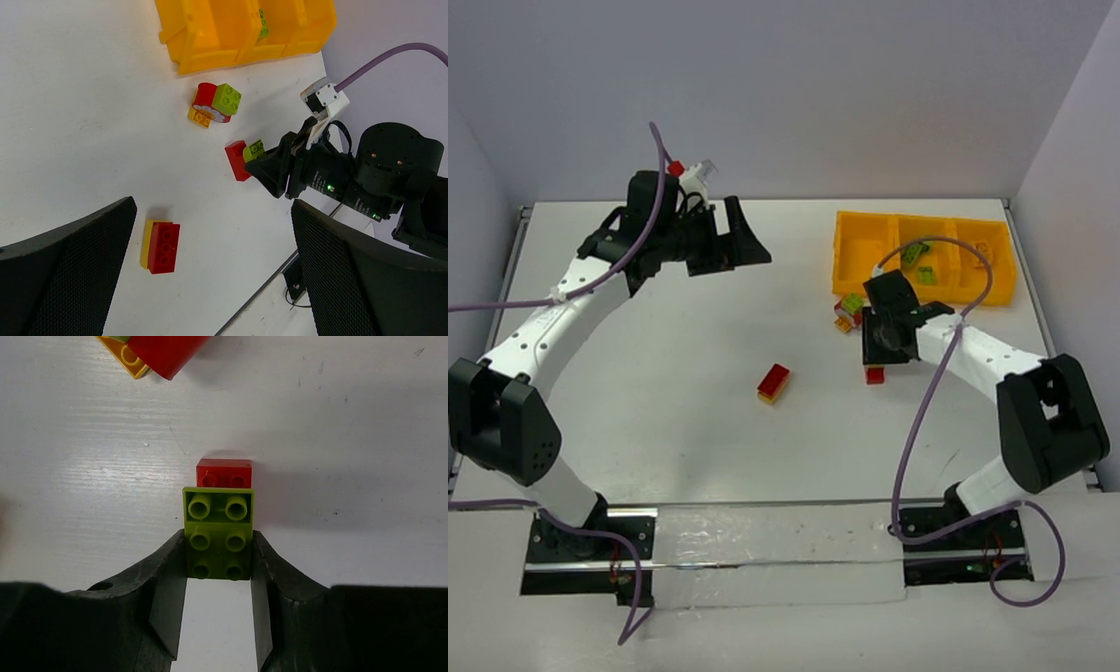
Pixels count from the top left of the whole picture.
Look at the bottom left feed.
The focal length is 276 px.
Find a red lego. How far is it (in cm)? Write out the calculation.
Location: (224, 472)
Edge pixels: (196, 472), (251, 474)
Size in pixels = √((251 - 196)² + (474 - 472)²) = 55 px
Actual size ≈ 3.1 cm
Distance from the camera = focal length · actual size / size in pixels = 276 · 3.1 / 55 = 15.6 cm
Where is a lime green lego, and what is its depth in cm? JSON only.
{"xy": [218, 510], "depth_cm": 13.7}
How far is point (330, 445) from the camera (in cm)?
16.2
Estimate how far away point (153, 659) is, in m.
0.082
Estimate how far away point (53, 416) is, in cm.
16.2
